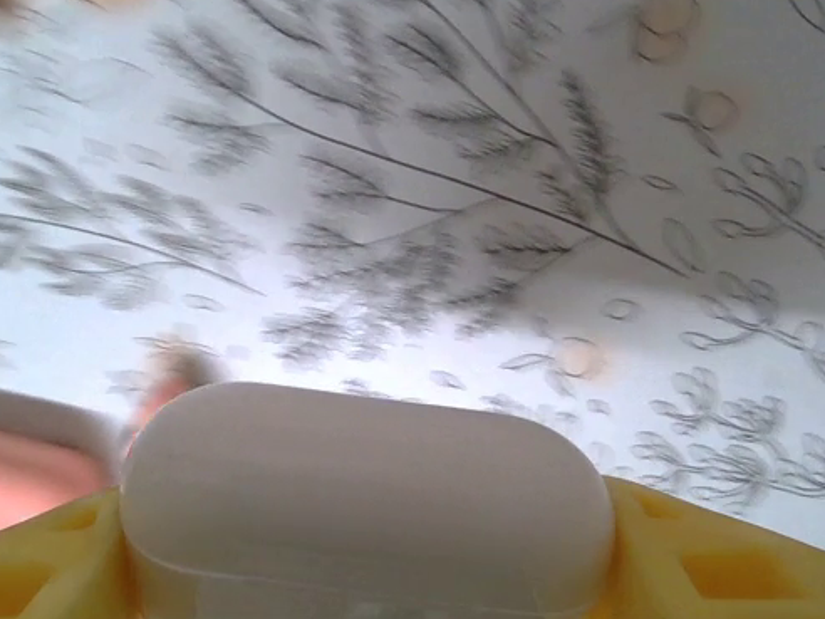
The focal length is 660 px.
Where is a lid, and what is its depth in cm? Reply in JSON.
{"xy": [386, 500], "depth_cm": 6.9}
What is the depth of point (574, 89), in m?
0.127
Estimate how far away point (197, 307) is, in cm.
16.0
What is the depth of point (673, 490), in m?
0.138
